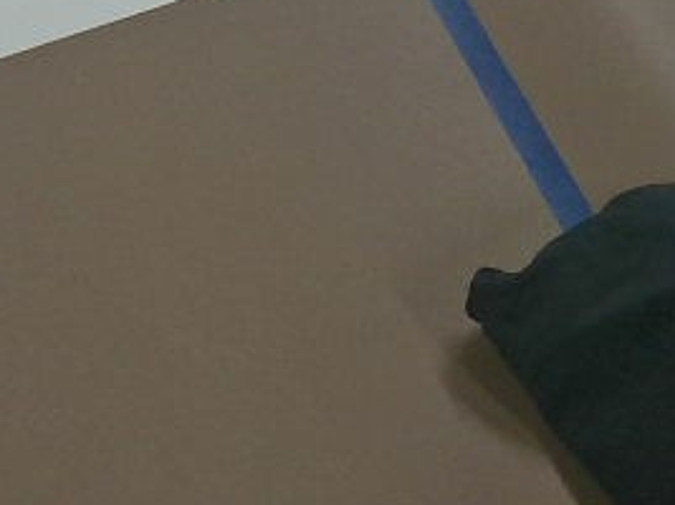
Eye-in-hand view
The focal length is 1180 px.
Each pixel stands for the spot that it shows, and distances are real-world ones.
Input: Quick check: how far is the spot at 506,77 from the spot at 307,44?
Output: 2.4 inches
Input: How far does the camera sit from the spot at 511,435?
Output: 12.0 inches
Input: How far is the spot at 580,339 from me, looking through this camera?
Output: 11.5 inches
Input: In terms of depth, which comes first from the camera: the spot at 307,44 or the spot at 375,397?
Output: the spot at 375,397
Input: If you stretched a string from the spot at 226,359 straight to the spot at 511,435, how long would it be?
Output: 3.0 inches
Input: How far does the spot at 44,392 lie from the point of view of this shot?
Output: 12.3 inches
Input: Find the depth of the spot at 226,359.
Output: 12.3 inches
